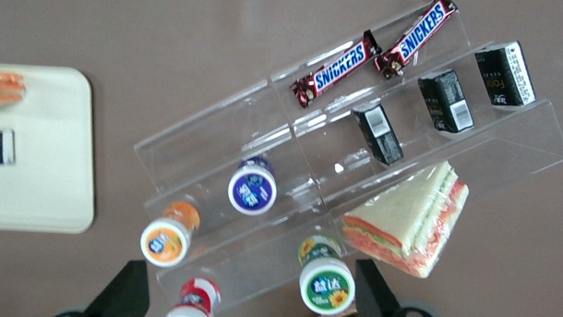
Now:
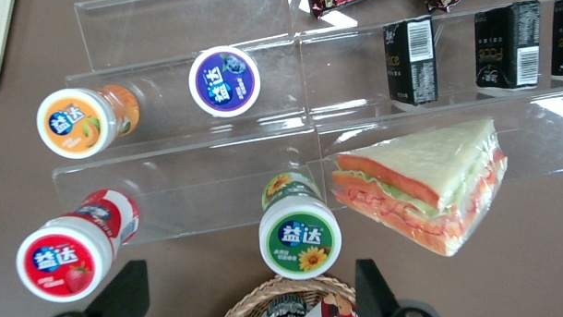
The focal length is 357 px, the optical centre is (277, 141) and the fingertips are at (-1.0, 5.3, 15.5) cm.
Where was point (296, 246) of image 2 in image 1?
[325, 293]
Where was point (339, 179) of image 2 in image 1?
[347, 233]
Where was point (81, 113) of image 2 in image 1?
[167, 236]
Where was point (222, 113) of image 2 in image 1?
[256, 211]
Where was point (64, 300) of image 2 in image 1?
out of view
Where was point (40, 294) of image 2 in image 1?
out of view
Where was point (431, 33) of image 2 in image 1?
[384, 114]
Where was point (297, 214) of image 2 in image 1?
[320, 272]
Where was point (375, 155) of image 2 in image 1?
[364, 215]
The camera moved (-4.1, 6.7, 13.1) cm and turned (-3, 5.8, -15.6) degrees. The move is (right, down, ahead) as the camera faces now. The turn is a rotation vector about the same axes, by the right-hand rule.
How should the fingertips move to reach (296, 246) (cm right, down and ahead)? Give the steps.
Match in image 1: (325, 293)
Lens distortion: small
Corrected for the turn = (325, 293) rotated by (3, -5.8, 15.6) degrees = (249, 273)
Shift in x = 249 − 296 = -47 px
Pixels from centre = 249 − 277 = -28 px
Depth = (focal length × move right − pixels from centre × move ahead) ÷ shift = (357 × (-4.1) − (-28) × 13.1) ÷ (-47) = (-1463.7 − (-366.8)) ÷ (-47) = -1096.9 ÷ (-47) = 23.3 cm
Right of the camera = (x − centre x) × depth ÷ focal length = (296 − 277) × 23.3 ÷ 357 = 1.2 cm
Down from the camera = (y − centre y) × depth ÷ focal length = (246 − 141) × 23.3 ÷ 357 = 6.9 cm
From the fingertips = (right, down, depth) − fingertips = (1.2, 6.9, 23.3) − (-1.0, 5.3, 15.5) = (2.2, 1.6, 7.8) cm
Between the fingers? no
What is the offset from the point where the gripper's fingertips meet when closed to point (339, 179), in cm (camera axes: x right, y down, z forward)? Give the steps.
Match in image 1: (347, 233)
Lens distortion: small
Corrected for the turn = (347, 233) rotated by (3, -5.8, 15.6) degrees = (286, 223)
Shift in x = 286 − 339 = -53 px
Pixels from centre = 286 − 277 = 9 px
Depth = (focal length × move right − pixels from centre × move ahead) ÷ shift = (357 × (-4.1) − 9 × 13.1) ÷ (-53) = (-1463.7 − 117.9) ÷ (-53) = -1581.6 ÷ (-53) = 29.8 cm
Right of the camera = (x − centre x) × depth ÷ focal length = (339 − 277) × 29.8 ÷ 357 = 5.2 cm
Down from the camera = (y − centre y) × depth ÷ focal length = (179 − 141) × 29.8 ÷ 357 = 3.2 cm
From the fingertips = (right, down, depth) − fingertips = (5.2, 3.2, 29.8) − (-1.0, 5.3, 15.5) = (6.2, -2.1, 14.3) cm
Between the fingers? no
